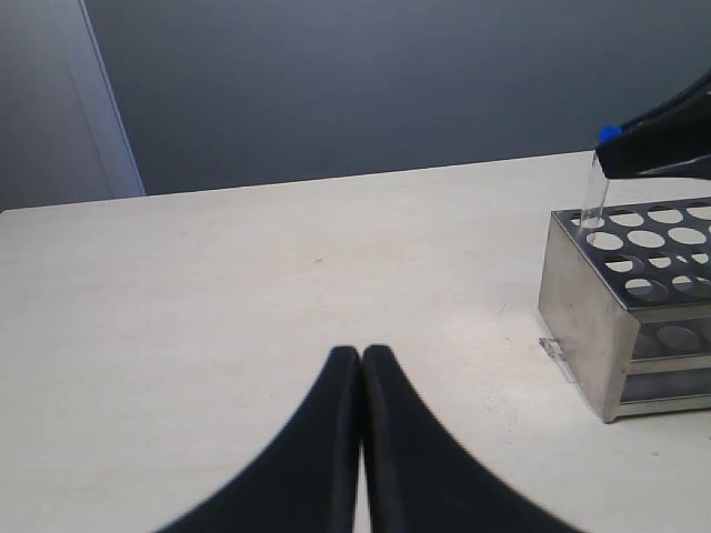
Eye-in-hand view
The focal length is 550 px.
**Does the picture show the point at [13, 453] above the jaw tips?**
No.

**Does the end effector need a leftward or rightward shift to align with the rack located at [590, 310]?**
Hmm, right.

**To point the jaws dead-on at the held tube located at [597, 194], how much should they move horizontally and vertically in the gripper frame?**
Aligning the claw with the held tube located at [597, 194] in the gripper's frame takes 15.6cm to the right and 2.4cm down.

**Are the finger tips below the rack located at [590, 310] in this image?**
Yes.

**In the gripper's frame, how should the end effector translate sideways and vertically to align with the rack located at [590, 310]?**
Aligning the claw with the rack located at [590, 310] in the tool frame takes 14.6cm to the right and 8.9cm down.

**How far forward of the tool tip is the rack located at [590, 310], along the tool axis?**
The rack located at [590, 310]: 20.7cm.

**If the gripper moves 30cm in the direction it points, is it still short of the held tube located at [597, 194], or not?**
No

